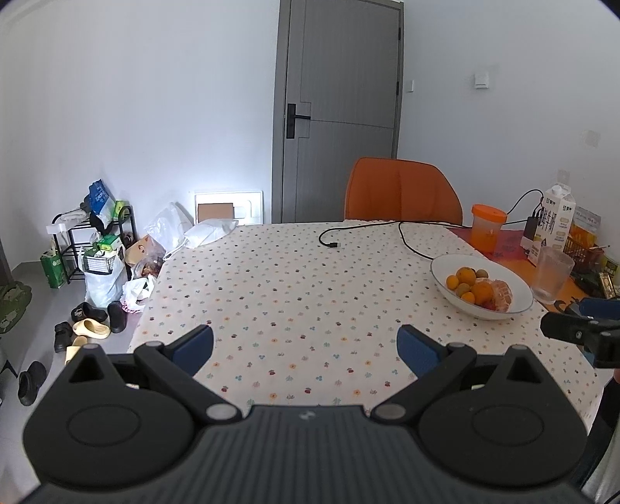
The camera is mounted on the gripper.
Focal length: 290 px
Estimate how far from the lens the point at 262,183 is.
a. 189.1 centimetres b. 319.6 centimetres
a
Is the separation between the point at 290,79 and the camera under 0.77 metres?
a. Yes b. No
b
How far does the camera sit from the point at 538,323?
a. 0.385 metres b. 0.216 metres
a
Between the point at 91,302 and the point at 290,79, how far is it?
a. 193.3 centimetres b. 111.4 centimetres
a
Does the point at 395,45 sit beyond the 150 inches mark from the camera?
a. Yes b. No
b
